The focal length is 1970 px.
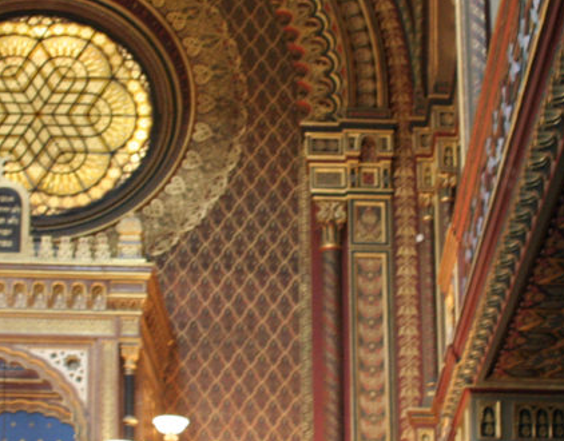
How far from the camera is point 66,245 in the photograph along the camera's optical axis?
15313 mm

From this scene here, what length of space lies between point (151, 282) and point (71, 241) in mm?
1708

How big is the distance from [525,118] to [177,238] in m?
8.89

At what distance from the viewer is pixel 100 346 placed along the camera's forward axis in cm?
1510

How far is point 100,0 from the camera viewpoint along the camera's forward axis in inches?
705

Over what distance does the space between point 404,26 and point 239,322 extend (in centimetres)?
302

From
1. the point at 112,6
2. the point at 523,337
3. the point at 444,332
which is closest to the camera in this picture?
the point at 523,337

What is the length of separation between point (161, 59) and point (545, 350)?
7.23 metres

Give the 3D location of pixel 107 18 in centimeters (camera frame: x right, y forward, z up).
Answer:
(-159, 1794, 184)

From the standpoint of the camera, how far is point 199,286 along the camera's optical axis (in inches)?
677

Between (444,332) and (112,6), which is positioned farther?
(112,6)

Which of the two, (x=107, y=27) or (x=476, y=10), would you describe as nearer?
(x=476, y=10)

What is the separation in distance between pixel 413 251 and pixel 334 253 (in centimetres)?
68

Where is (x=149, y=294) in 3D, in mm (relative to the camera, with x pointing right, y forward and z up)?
(-1032, 15285, -575)

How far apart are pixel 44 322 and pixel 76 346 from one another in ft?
1.01

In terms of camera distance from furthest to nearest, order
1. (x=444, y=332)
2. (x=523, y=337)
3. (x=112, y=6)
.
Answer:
(x=112, y=6), (x=444, y=332), (x=523, y=337)

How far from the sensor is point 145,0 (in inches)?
702

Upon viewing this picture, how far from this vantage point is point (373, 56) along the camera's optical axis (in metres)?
17.5

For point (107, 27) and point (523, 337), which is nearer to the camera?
point (523, 337)

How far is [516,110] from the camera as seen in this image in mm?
8841

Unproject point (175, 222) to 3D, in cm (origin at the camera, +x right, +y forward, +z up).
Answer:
(-93, 1729, -2)

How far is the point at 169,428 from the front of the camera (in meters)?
12.3

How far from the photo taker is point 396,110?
1747 centimetres
